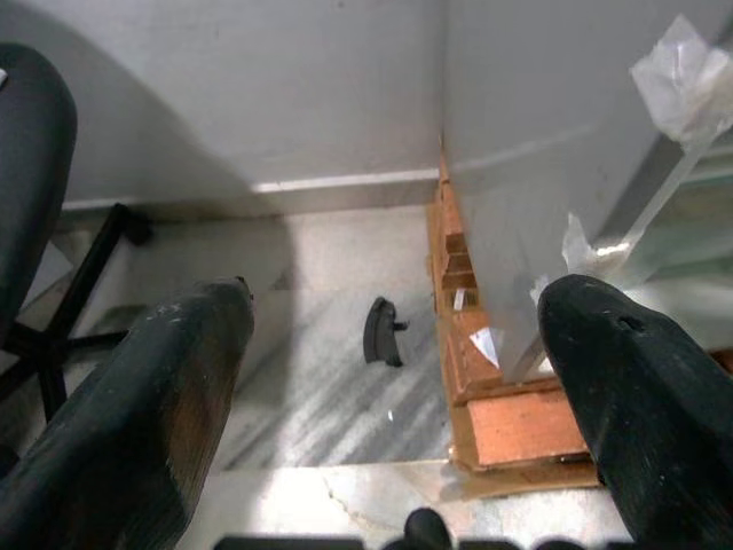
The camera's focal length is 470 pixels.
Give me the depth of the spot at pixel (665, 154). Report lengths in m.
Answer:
approx. 0.185 m
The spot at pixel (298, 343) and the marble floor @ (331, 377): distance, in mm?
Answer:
approx. 90 mm
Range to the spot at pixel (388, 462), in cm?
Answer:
approx. 74.1 cm
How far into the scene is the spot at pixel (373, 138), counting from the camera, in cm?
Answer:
approx. 79.6 cm
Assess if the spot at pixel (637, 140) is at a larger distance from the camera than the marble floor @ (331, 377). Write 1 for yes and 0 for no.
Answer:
0
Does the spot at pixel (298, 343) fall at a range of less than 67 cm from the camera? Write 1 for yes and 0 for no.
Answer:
0
